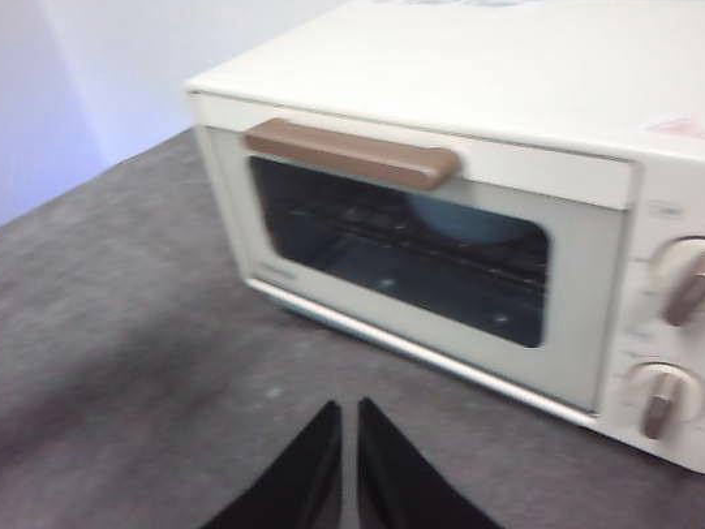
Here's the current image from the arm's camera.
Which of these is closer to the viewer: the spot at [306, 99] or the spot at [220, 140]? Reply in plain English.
The spot at [306, 99] is closer.
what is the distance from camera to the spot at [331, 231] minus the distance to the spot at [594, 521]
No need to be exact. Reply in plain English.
The spot at [331, 231] is farther by 7 cm.
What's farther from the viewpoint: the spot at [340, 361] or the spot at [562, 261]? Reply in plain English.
Looks like the spot at [340, 361].
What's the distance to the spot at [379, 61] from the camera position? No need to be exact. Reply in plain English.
I'd say 37 cm.
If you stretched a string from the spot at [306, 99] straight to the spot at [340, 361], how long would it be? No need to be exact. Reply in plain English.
The distance is about 21 cm.
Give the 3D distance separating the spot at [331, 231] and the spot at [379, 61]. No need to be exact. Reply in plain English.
Just about 11 cm.
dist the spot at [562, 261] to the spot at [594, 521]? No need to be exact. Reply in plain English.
Roughly 15 cm in a straight line.
